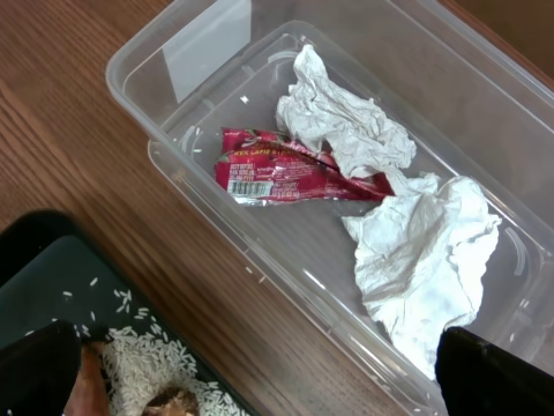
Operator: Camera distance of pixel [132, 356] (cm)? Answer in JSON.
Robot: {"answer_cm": 25.6}
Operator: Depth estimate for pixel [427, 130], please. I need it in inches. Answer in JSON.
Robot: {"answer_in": 12.9}
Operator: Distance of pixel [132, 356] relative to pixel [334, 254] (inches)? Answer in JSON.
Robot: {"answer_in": 6.5}
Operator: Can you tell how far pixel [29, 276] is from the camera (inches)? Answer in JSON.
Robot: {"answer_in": 10.3}
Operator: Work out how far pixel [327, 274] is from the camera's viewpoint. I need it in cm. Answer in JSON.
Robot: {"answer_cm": 29.0}
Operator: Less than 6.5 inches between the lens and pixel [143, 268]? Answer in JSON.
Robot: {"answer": false}
